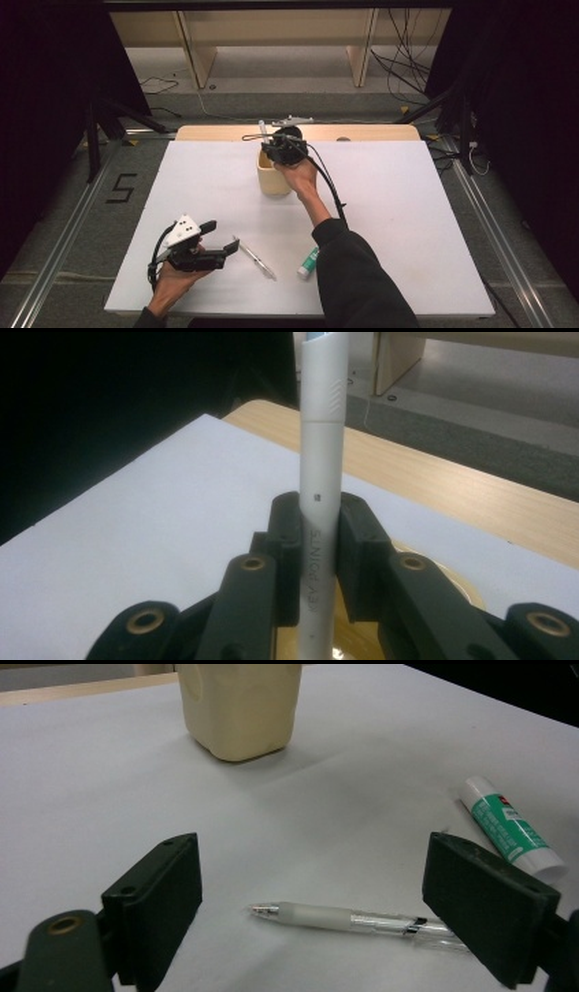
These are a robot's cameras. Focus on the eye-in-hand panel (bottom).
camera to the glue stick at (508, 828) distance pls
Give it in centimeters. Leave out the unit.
21.0
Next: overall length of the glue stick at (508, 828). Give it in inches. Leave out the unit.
3.8
